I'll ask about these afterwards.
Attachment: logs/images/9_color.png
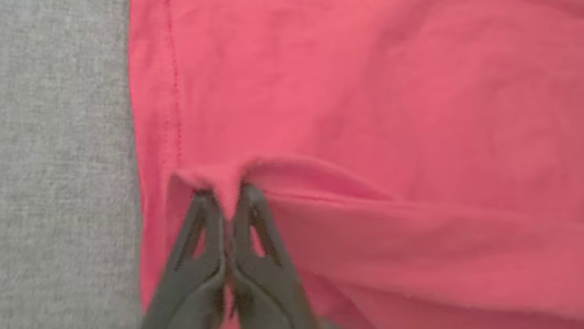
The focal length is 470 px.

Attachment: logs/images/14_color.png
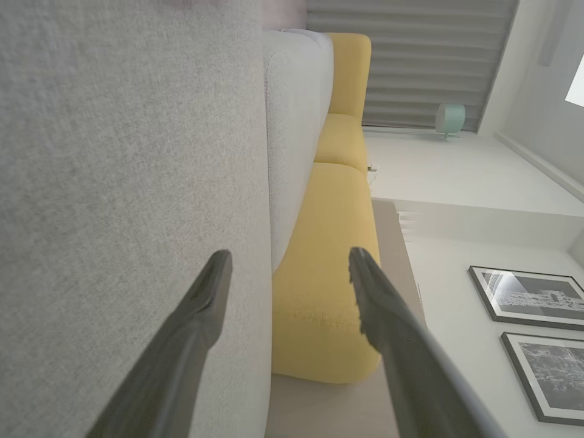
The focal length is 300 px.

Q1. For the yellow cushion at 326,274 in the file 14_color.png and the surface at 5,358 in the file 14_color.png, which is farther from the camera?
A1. the yellow cushion at 326,274 in the file 14_color.png

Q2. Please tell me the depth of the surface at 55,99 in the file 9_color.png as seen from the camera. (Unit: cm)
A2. 14.5 centimetres

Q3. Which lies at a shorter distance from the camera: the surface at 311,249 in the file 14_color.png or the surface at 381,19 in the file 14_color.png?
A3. the surface at 311,249 in the file 14_color.png

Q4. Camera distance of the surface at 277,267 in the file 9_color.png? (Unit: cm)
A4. 8.1 centimetres

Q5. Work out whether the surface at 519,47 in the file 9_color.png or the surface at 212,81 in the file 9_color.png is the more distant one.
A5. the surface at 519,47 in the file 9_color.png

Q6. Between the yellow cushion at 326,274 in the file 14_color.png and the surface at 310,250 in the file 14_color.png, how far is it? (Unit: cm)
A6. 11.9 centimetres

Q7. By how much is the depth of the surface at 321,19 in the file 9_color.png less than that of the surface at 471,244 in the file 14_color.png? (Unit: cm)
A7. 191.3 centimetres

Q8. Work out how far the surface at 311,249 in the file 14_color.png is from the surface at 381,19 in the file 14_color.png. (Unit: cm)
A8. 325.2 centimetres

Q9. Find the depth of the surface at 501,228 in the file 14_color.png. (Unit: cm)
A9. 205.5 centimetres

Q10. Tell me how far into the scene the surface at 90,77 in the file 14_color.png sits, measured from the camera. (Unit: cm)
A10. 10.9 centimetres

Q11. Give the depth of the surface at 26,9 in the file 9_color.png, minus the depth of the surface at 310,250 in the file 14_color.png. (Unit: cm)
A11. -84.7 centimetres

